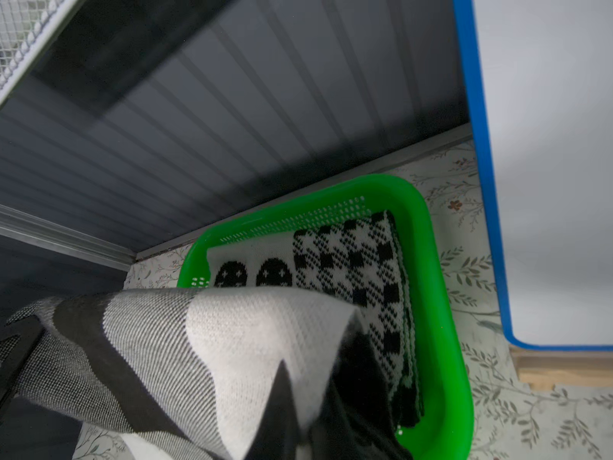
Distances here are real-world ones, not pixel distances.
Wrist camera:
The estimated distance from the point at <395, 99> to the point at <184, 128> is twenty-nine centimetres.
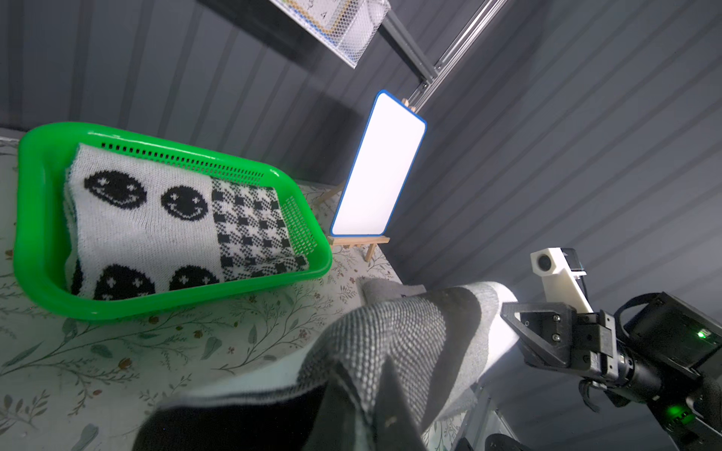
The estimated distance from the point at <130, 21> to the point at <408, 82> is sixty-two centimetres.
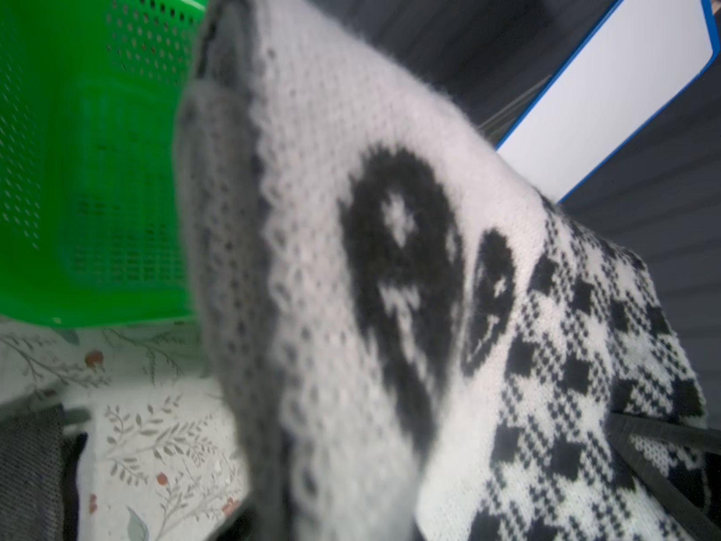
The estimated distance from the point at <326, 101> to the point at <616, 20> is thirty-four centimetres.
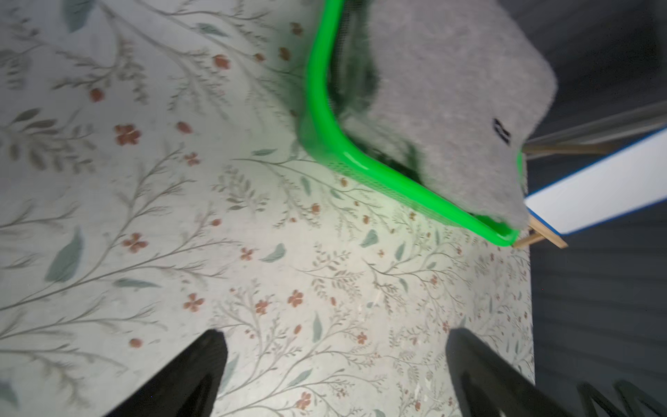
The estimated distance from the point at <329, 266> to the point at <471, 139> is twenty centimetres.
